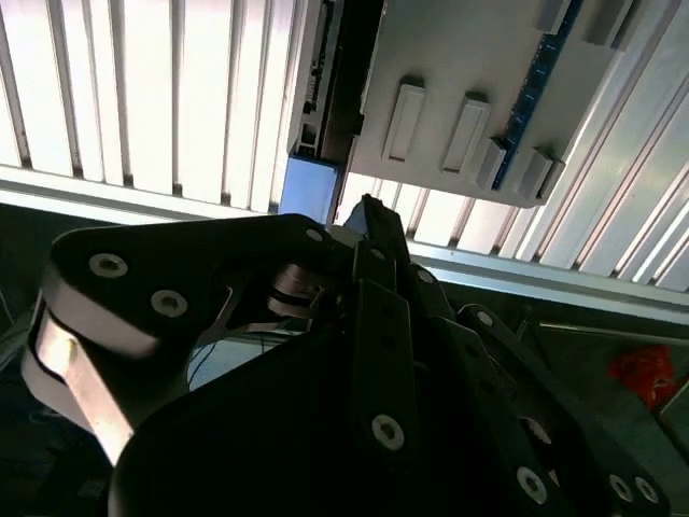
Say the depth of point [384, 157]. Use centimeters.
31.4 cm.

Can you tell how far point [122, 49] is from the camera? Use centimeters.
29.2 cm.

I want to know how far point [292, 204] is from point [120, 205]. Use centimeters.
24.7 cm.

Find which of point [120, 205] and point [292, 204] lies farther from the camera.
Point [120, 205].

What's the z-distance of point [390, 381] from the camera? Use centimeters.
7.7 cm.

